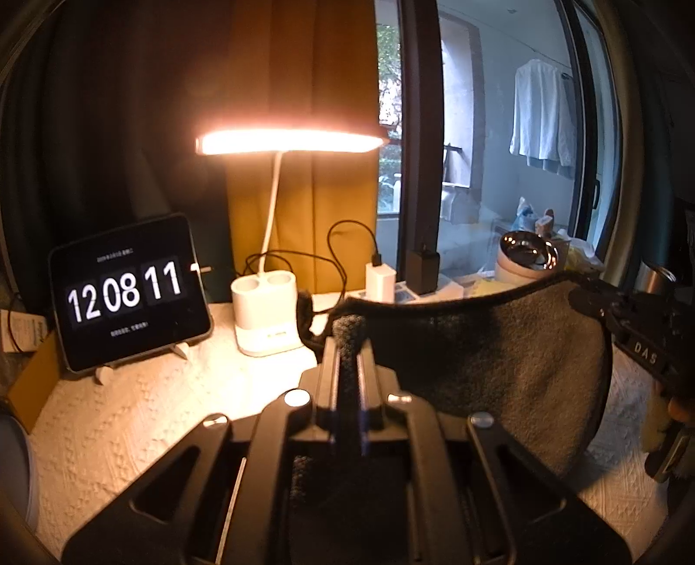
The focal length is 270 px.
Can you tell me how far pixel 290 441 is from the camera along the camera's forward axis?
6.3cm

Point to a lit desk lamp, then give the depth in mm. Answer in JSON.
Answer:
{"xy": [265, 313], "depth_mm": 349}

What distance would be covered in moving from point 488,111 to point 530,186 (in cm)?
72.8

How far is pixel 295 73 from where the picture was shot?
0.265 m

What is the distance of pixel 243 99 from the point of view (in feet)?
0.903

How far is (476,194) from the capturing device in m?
2.080

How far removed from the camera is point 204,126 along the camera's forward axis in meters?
0.294

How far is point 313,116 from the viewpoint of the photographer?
30.7 cm

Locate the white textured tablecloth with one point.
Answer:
(130, 426)

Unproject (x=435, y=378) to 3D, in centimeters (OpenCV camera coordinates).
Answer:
(4.8, 5.2, 12.8)

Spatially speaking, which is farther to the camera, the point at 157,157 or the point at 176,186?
the point at 176,186

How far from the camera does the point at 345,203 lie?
37.8 centimetres

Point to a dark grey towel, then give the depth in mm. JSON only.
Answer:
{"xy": [487, 348], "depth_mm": 143}

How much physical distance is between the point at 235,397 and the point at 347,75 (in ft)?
1.373

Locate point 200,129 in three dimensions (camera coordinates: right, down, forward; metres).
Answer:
(-0.205, -0.216, 0.293)

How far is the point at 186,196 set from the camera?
0.327 metres

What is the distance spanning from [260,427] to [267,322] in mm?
303

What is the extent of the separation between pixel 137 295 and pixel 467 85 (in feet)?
8.404

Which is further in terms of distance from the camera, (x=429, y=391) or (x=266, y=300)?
(x=266, y=300)

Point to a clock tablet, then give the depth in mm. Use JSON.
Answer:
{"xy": [126, 291], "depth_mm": 272}

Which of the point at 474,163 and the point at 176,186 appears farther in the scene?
the point at 474,163
